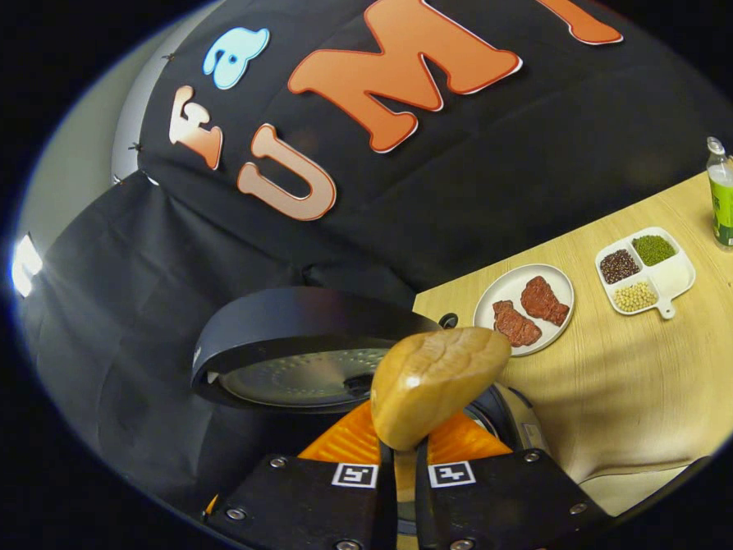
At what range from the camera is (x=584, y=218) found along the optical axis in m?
0.427

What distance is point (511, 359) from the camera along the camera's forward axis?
1.279ft

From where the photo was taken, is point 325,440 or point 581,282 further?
point 581,282

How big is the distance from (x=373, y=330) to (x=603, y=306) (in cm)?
40.9

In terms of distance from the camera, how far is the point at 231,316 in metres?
0.127

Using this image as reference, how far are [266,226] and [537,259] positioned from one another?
73.9 centimetres

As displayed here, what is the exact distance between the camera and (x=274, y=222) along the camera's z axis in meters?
0.728

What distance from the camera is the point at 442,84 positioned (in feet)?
1.090

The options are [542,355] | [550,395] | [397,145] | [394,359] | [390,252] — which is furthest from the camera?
[390,252]

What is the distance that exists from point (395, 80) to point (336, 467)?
0.546 metres

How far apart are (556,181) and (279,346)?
0.561 m

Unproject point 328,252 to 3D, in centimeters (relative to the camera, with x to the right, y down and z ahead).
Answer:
(-11.0, -7.3, 75.7)

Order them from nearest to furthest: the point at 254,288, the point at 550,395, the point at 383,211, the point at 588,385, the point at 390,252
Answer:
1. the point at 588,385
2. the point at 550,395
3. the point at 383,211
4. the point at 390,252
5. the point at 254,288

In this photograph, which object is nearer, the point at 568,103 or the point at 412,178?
the point at 568,103

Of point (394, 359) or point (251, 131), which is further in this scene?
point (251, 131)

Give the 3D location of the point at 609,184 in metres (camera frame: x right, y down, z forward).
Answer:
(0.490, -0.218, 0.337)

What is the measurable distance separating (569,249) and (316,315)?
544 mm

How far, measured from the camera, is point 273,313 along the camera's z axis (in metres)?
0.123

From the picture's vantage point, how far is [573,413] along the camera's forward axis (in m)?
0.229

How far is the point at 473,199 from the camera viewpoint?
497 millimetres

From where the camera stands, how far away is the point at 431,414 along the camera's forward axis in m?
0.077

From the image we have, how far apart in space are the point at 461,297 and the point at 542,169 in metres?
0.390

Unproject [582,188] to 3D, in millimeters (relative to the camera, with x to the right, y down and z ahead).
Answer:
(434, -206, 378)
